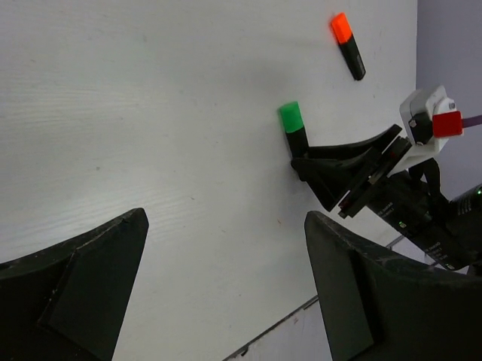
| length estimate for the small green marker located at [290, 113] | 71 mm. |
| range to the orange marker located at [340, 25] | 412 mm. |
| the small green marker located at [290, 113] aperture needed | 24 mm. |
